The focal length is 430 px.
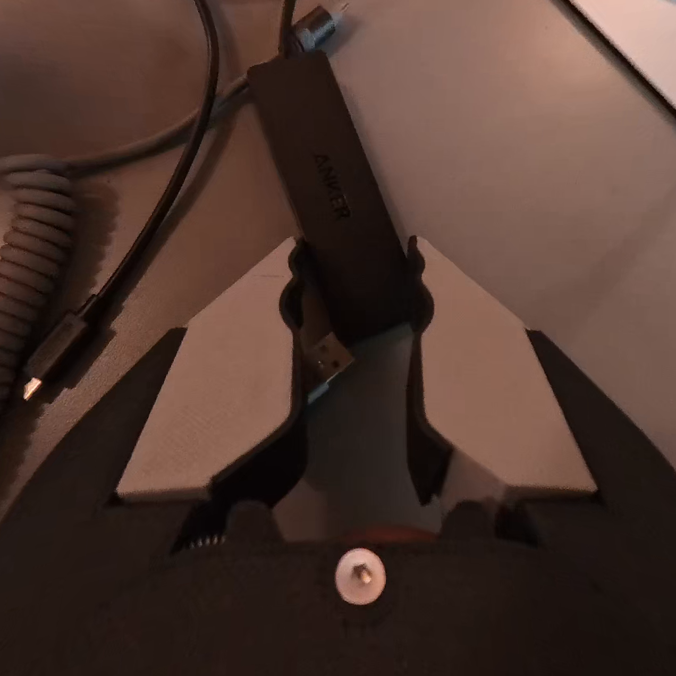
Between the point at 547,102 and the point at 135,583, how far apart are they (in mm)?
207

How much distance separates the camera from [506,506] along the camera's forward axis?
0.07 m

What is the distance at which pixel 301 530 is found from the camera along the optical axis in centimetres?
14.4

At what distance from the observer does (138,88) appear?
0.16 metres

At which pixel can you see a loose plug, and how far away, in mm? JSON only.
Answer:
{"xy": [50, 366], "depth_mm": 141}

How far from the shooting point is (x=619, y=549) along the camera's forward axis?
0.06 m

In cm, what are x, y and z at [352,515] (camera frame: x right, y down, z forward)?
(0.5, 5.5, 14.5)

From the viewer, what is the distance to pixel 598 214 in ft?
0.54

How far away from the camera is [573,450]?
0.07 metres

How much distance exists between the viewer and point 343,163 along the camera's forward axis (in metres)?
0.15

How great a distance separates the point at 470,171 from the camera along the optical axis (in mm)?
163

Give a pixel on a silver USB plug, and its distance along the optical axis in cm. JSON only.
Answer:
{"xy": [330, 361], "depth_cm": 14.5}

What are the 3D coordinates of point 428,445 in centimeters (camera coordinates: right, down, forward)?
(1.6, 1.7, 7.4)

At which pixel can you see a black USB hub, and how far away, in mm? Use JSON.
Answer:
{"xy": [323, 159], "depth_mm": 146}

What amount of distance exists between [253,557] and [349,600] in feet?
0.04
